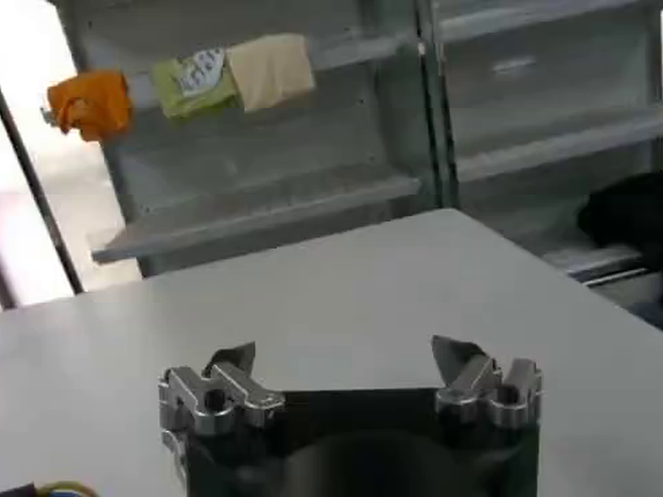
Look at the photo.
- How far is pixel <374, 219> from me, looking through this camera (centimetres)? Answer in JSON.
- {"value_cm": 158.5}
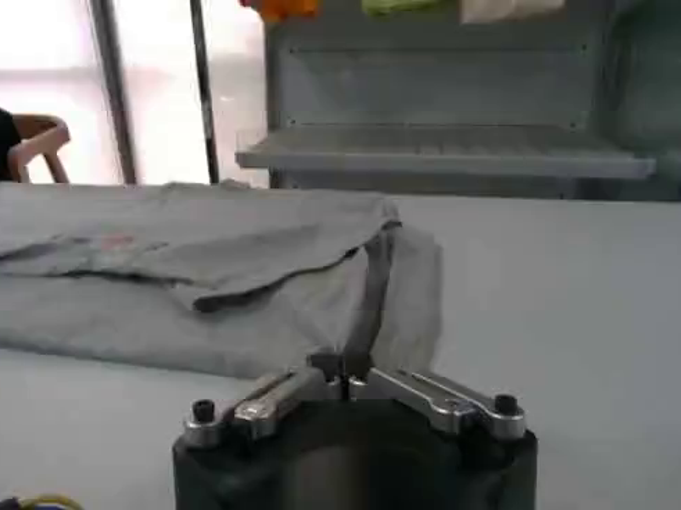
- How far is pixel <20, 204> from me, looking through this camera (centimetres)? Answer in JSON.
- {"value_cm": 49.8}
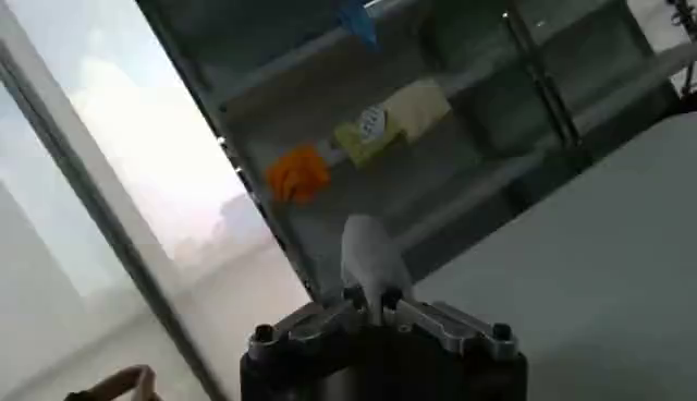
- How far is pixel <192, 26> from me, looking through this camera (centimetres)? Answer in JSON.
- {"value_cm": 147.2}
